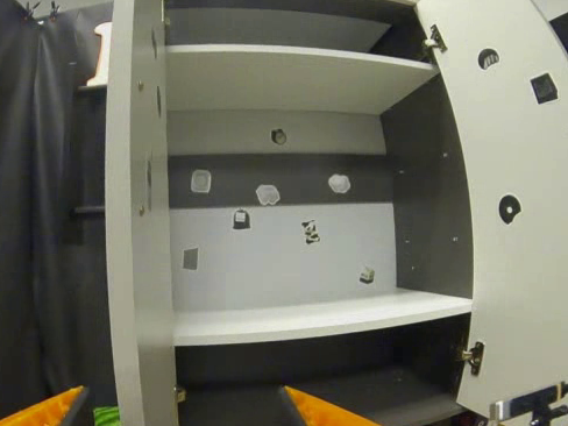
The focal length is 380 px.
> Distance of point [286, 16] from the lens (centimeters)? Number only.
64.1
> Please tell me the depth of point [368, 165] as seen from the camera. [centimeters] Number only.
78.7
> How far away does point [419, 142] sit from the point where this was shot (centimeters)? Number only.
68.7
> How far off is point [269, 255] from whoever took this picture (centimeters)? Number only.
72.7
